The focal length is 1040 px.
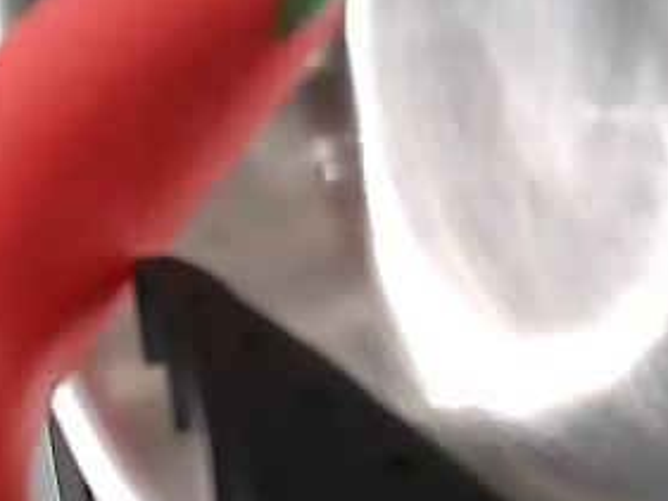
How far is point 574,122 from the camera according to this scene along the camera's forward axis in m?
0.219

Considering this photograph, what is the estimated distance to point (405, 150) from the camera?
0.841 ft

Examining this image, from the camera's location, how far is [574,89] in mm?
217

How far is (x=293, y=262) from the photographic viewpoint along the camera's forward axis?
0.879 feet

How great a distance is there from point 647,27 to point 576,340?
7.6 centimetres

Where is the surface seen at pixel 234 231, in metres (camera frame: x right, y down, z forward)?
(-0.025, -0.005, 0.262)

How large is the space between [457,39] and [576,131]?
0.038m

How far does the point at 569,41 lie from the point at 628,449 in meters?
0.092

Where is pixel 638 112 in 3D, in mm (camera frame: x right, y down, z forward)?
(64, -30, 205)

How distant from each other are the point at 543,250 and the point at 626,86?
0.047m

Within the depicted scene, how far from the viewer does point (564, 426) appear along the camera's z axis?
0.779ft

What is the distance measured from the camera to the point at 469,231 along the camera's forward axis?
248mm

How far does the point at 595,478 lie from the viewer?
23.1cm

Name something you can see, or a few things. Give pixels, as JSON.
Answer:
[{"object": "chilli", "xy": [70, 207]}]

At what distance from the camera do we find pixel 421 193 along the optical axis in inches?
10.09
